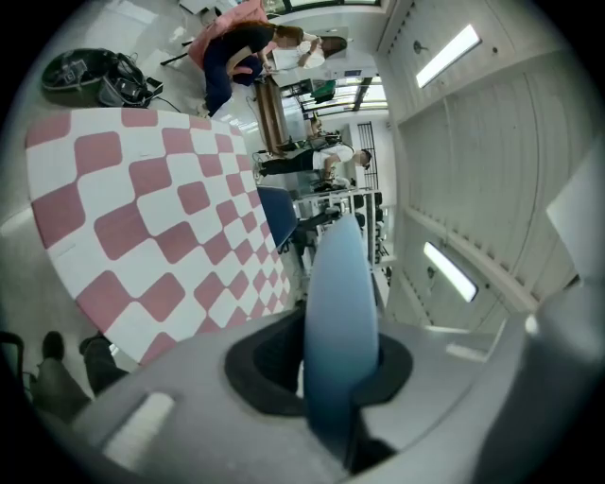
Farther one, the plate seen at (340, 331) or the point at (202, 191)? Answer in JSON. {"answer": "point at (202, 191)"}
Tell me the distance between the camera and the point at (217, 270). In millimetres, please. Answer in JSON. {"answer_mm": 359}
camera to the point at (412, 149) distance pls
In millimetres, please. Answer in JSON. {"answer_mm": 2529}
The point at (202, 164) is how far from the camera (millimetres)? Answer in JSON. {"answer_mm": 318}
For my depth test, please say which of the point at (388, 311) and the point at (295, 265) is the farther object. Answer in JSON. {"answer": "point at (388, 311)"}
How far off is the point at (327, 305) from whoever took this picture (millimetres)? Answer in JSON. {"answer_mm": 79}
